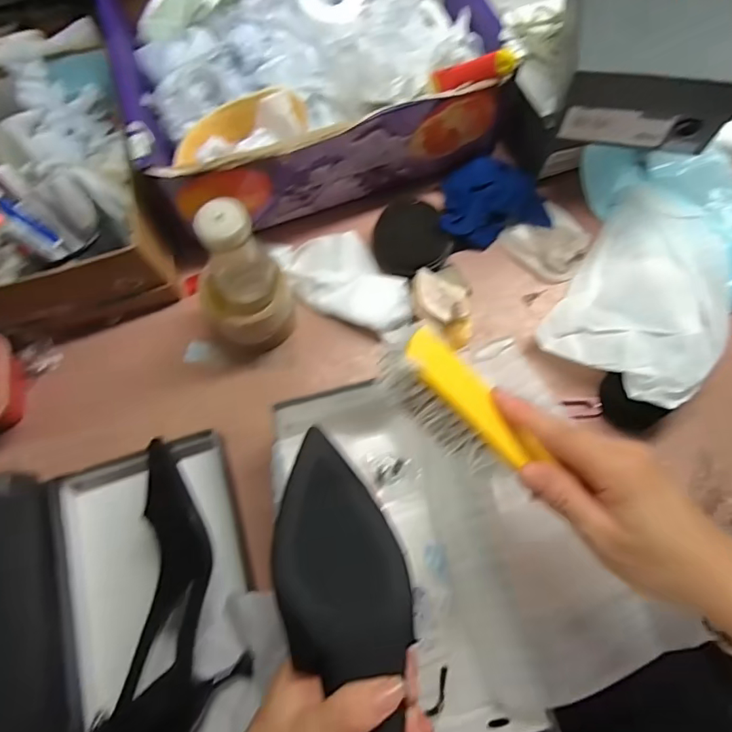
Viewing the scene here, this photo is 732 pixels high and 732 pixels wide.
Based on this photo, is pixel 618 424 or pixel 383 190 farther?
pixel 383 190

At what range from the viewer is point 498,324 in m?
0.573

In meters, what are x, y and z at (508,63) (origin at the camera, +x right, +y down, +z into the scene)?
(0.144, -0.306, 0.482)

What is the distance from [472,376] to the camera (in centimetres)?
30.1

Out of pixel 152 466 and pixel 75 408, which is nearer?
pixel 152 466

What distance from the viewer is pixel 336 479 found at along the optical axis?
313 millimetres

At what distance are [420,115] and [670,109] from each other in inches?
9.42

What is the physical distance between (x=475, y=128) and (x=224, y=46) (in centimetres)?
30.2

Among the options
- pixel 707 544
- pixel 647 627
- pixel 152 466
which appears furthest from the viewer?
pixel 152 466

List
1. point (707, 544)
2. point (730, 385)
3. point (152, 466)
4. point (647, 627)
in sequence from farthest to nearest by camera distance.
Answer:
1. point (730, 385)
2. point (152, 466)
3. point (647, 627)
4. point (707, 544)

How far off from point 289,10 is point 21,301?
437 mm

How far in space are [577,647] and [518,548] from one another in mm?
74

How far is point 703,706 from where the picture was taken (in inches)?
19.34

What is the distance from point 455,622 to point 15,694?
34.8 centimetres

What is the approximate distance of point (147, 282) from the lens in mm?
537

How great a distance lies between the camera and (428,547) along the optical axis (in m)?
0.488

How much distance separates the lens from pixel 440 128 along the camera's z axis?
53.4 centimetres

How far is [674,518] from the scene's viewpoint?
0.870 ft

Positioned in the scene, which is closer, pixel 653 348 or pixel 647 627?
pixel 647 627

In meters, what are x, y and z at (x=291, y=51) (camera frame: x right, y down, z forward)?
(-0.081, -0.344, 0.524)

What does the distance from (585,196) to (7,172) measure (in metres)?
0.620

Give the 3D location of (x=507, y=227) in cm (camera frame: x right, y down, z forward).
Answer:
(17.3, -17.0, 59.5)

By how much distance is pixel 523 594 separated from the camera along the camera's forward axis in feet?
1.285
